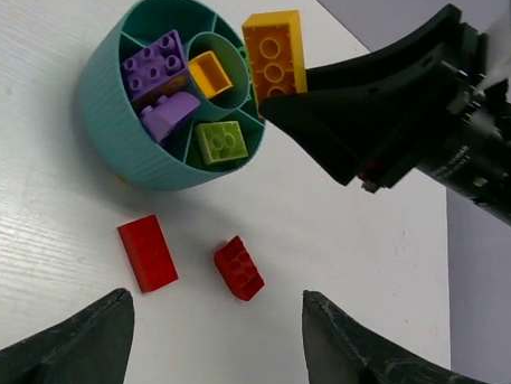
(1) How far should the end effector advance along its axis to be level with the small green brick at (221, 144)?
Options: 13cm | 21cm
Solution: 21cm
(2) Looking at the image, is the orange-yellow brick at (271, 34) situated on the gripper's left or right?
Options: right | left
Solution: right
(3) What forward advance puts the fingertips level with the round teal bowl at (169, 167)?
Options: 5cm | 2cm | 18cm | 9cm
Solution: 18cm
(4) Identify whether the round teal bowl is left or right of the gripper in the image.
Options: right | left
Solution: left
(5) Is the gripper going to be short of the orange-yellow brick at (271, 34) even after moving 10cm in the direction it points?
Options: Yes | No
Solution: Yes
